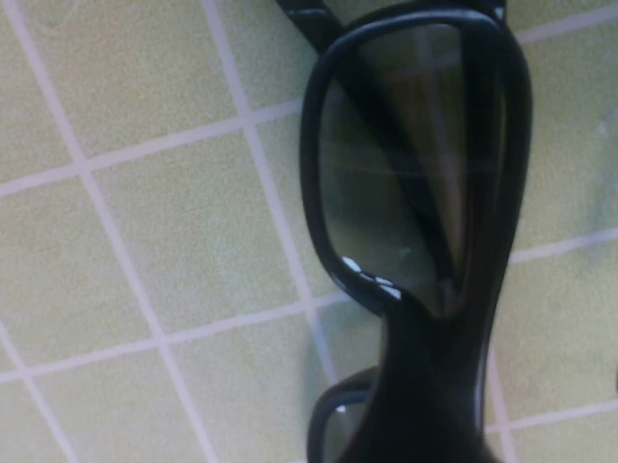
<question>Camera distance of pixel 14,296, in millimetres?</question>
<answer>154</answer>
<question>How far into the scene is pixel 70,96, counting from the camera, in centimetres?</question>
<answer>13.3</answer>
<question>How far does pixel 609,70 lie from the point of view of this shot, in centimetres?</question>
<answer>12.6</answer>
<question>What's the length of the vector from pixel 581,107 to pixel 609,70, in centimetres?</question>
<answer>0.9</answer>
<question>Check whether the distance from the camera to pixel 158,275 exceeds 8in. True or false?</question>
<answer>False.</answer>
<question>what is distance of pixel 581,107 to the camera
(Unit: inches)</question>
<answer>5.1</answer>
